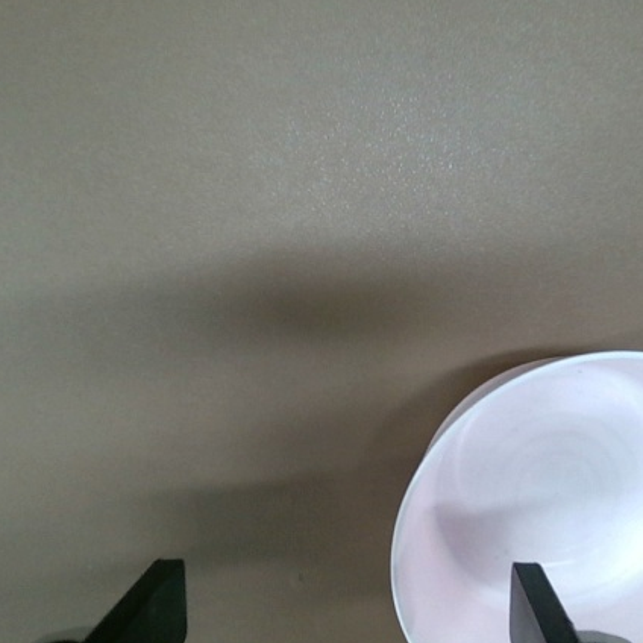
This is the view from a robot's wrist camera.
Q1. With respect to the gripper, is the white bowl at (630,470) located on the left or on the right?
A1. right

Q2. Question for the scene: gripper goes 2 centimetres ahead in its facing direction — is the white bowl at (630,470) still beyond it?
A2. yes

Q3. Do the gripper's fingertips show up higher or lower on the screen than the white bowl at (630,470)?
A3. lower

